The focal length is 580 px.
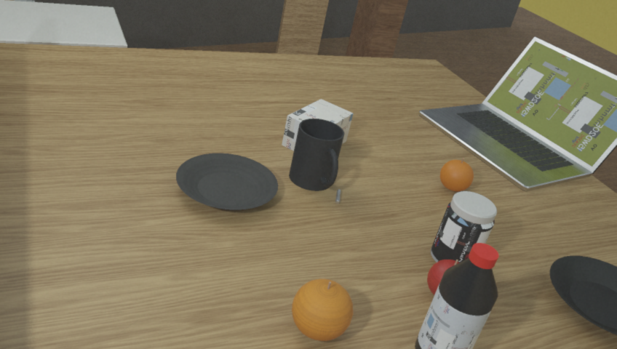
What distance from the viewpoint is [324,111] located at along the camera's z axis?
1.125 metres

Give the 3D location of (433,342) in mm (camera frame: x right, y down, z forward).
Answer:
(151, 203, 695)

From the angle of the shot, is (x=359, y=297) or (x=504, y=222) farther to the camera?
(x=504, y=222)

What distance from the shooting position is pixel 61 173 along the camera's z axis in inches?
35.57

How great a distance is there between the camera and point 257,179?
979 mm

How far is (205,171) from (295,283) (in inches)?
11.26

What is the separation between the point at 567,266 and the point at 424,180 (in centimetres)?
29.7

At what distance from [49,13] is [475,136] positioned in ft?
4.480

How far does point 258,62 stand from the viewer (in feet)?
4.782

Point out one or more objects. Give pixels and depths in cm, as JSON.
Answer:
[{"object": "jar", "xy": [463, 226], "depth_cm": 83.2}, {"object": "bottle", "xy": [461, 302], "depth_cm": 65.1}]

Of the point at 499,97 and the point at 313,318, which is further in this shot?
the point at 499,97

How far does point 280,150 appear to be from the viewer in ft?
3.603

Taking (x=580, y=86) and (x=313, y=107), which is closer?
(x=313, y=107)

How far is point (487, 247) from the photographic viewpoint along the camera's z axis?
2.149 ft

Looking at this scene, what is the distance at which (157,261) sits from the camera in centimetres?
77.7

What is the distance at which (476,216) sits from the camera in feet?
2.697

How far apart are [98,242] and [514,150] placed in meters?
0.894

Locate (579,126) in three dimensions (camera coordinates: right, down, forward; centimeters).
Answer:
(61.3, -10.8, 130.0)
